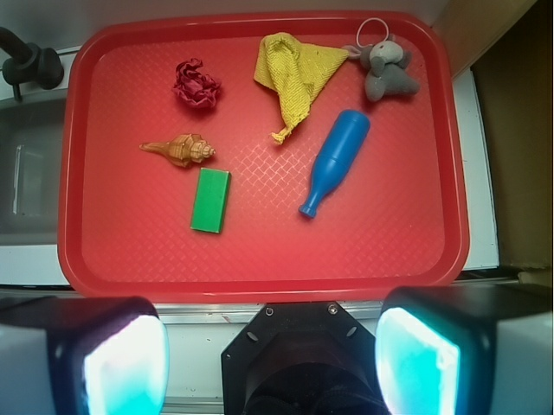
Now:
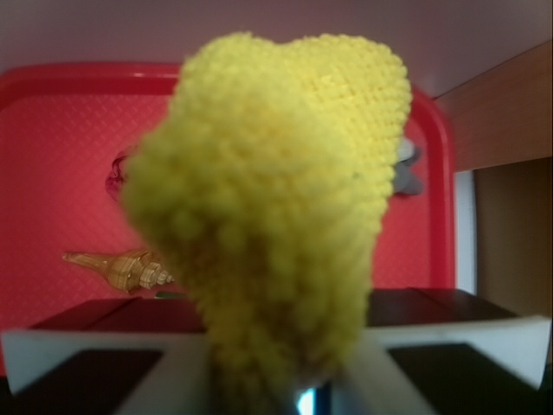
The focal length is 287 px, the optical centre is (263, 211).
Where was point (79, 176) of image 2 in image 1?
[153, 94]
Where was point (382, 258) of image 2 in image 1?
[388, 150]
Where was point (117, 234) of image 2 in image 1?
[177, 131]
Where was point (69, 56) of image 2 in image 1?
[150, 15]
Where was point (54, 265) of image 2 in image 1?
[133, 153]
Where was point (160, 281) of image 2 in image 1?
[205, 152]
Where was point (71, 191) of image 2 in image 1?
[148, 104]
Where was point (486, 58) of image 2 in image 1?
out of view
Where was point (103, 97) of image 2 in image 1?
[171, 43]
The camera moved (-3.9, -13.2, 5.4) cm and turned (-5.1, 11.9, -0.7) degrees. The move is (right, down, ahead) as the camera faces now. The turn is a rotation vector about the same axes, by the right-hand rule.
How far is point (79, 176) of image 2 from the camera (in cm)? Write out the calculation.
Match in image 1: (153, 94)
Lens distortion: too large to triangulate
Depth by eye ≈ 21.5 cm
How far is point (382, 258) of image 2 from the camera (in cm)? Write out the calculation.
Match in image 1: (388, 150)
Lens distortion: small
Without the rotation = (388, 150) rotated by (5.1, -11.9, 0.7) degrees = (325, 129)
Parallax in y = 129 - 258 = -129 px
Pixels from centre = 129 - 211 = -82 px
Depth = (focal length · move down - pixels from centre · move ahead) / parallax = (287 · (-13.2) - (-82) · 5.4) / (-129) = (-3788.4 - (-442.8)) / (-129) = -3345.6 / (-129) = 25.9 cm
